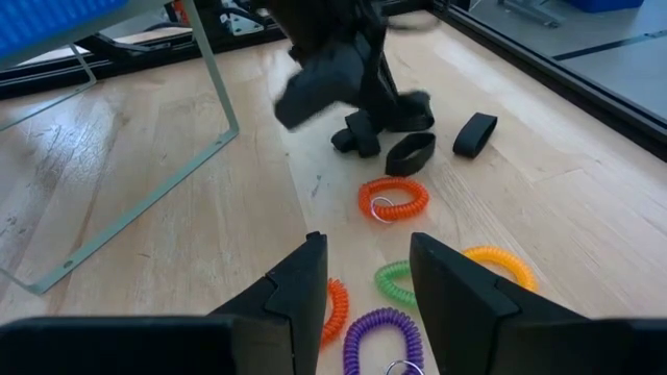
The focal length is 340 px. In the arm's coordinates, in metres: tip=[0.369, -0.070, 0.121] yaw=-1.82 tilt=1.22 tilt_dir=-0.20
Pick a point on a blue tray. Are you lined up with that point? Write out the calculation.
Blue tray: pixel (33, 19)
Where the gripper would land, going straight down: below the picture
Offset right in the picture ≈ -0.172 m
Offset up in the picture ≈ 0.132 m
Picture right, in the arm's axes = (cos(yaw), sin(yaw)) = (cos(-1.82), sin(-1.82)) = (-0.247, -0.969)
Picture up, in the arm's axes = (-sin(yaw), cos(yaw)) = (0.969, -0.247)
Move = offset right × picture right + offset up × picture up = -0.172 × (-0.247, -0.969) + 0.132 × (0.969, -0.247) = (0.170, 0.134) m
Target = tip + move = (0.369, -0.070) + (0.170, 0.134) = (0.539, 0.064) m
Distance to move = √(0.170² + 0.134²) = 0.216 m
Lined up (within 0.02 m)? 0.216 ≥ 0.02, so no
